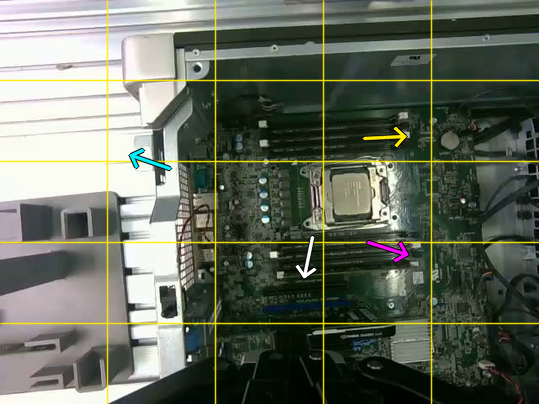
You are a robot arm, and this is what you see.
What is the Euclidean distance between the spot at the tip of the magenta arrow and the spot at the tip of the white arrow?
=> 11.1 cm
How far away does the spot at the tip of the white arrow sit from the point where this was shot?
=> 35.4 cm
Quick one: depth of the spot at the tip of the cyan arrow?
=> 37.5 cm
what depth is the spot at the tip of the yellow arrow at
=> 34.5 cm
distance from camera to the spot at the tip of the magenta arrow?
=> 35.3 cm
